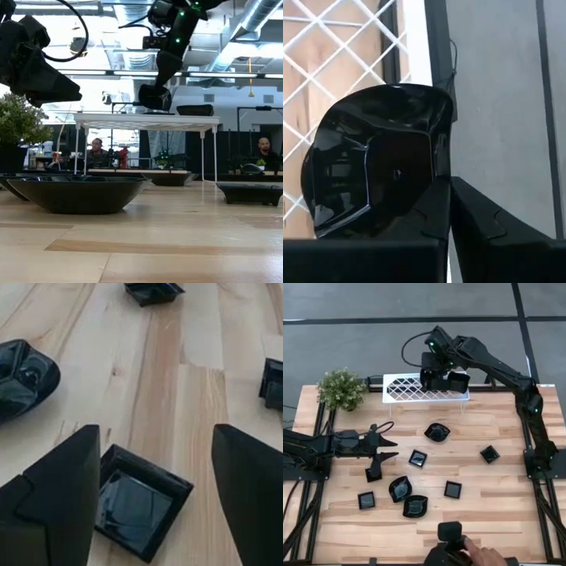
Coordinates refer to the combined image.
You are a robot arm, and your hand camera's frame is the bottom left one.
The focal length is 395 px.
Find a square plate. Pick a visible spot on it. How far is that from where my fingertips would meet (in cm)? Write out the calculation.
Where the fingertips would meet: pixel (159, 445), depth ≈ 11.0 cm
Square plate: pixel (138, 500), depth ≈ 25.0 cm
Ahead = object depth − fingertip depth = 25.0 − 11.0 = 14.0 cm
Right of the fingertips ≈ 0.0 cm
Down from the fingertips ≈ 6.0 cm
Total distance = √(ahead² + right² + down²) = √(14.0² + 0.0² + 6.0²) = 15.2 cm
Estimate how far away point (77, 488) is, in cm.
7.4
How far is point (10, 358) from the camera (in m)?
0.321
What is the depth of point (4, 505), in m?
0.063
